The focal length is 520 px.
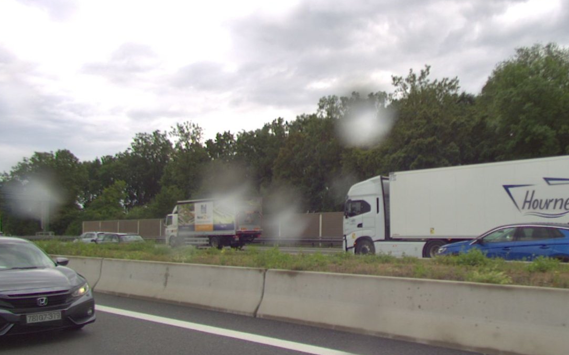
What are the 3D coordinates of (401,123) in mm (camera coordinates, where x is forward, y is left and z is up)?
(44213, -9908, 4422)

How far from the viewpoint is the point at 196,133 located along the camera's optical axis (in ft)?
242

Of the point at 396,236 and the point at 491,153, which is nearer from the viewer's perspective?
the point at 396,236

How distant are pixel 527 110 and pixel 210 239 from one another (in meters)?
24.4

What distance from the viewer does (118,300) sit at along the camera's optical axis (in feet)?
37.7

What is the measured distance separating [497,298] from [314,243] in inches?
1418

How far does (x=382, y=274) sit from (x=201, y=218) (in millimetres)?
33529

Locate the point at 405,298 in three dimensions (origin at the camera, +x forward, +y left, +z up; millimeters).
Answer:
(6838, -1632, -1576)

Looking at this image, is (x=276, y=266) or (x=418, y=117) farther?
(x=418, y=117)

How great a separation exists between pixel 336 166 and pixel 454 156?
12.8m

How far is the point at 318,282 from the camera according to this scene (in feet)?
26.3

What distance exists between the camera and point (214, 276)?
9879 millimetres

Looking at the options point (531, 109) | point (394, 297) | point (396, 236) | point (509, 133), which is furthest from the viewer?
point (509, 133)

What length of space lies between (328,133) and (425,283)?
1765 inches

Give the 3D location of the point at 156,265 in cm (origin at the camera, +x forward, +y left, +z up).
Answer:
(1134, 274, -185)

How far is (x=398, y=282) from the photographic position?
698cm

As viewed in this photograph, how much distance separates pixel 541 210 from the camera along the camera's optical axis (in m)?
18.4

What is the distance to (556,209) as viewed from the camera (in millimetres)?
18008

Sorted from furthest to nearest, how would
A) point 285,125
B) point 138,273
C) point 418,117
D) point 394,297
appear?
point 285,125 > point 418,117 > point 138,273 > point 394,297

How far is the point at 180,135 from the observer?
237 ft

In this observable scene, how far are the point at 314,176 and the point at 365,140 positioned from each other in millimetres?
8708

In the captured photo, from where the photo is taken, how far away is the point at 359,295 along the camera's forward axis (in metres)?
7.38

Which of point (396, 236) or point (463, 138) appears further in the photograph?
point (463, 138)
